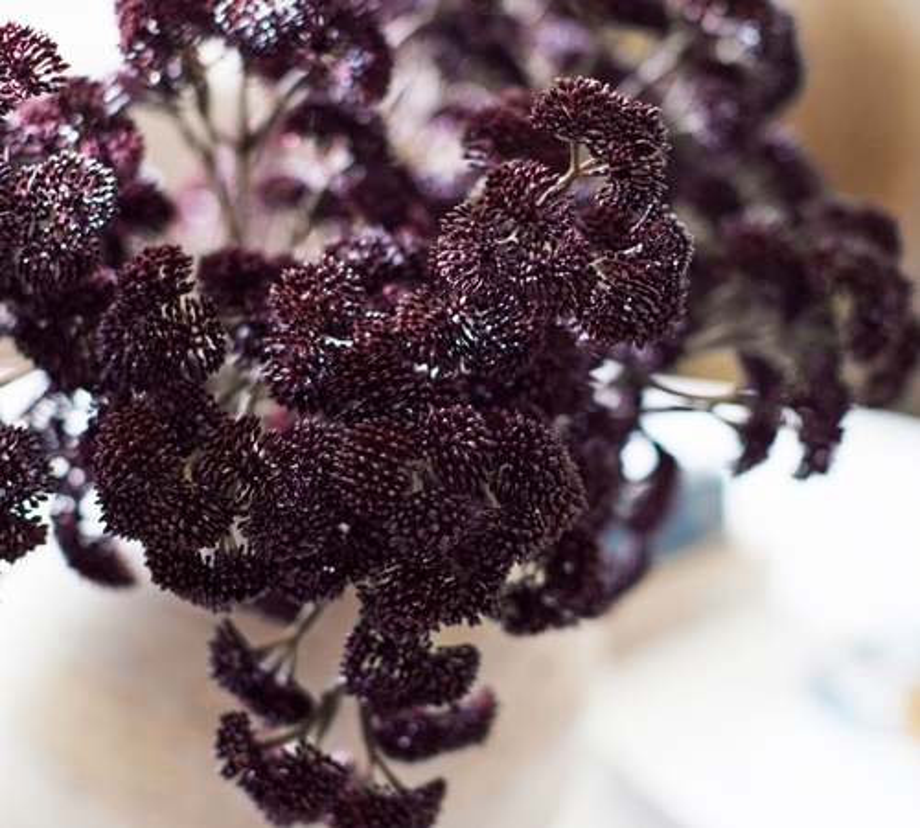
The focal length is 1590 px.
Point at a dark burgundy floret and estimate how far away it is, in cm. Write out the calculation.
Location: (159, 324)
Opposite edges: (157, 247), (162, 385)
Apparent size = sqrt((162 - 157)**2 + (385 - 247)**2) = 138 px
True size ~ 3.3 cm
Depth = focal length * true size / apparent size = 1590 * 3.3 / 138 = 38.0 cm
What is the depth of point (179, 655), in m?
0.47
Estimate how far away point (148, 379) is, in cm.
38.1
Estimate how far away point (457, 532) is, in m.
0.36
